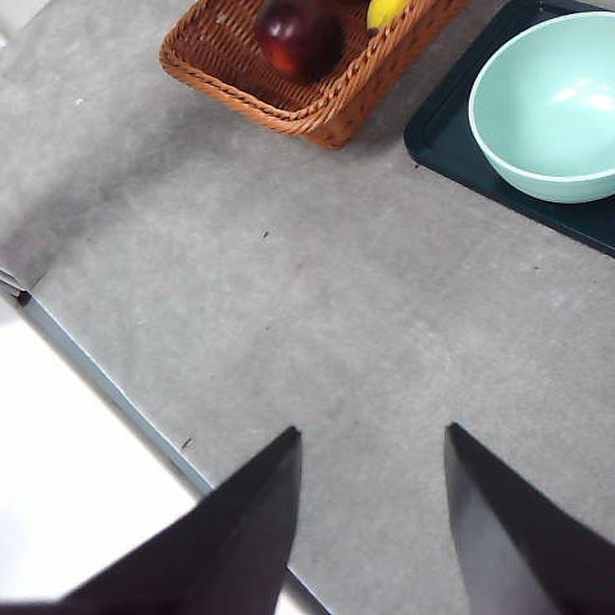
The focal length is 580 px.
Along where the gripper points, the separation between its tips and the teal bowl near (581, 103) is 30.4 cm.
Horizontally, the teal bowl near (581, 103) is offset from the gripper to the right.
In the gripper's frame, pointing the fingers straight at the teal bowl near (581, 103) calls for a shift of 14.0 cm right and 5.8 cm up.
